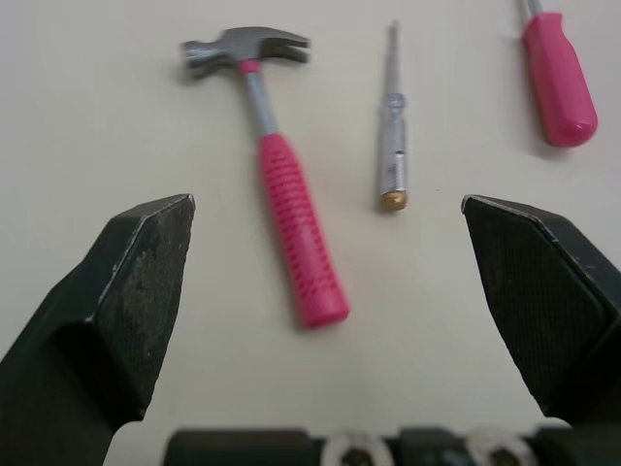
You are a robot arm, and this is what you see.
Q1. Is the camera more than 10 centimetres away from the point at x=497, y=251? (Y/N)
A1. N.

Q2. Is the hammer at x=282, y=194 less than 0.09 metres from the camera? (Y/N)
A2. N.

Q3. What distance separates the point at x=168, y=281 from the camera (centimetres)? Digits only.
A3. 7.9

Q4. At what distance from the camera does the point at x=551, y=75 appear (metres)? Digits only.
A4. 0.222

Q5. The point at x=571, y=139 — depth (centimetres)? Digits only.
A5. 20.6

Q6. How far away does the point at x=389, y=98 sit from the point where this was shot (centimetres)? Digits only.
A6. 22.9

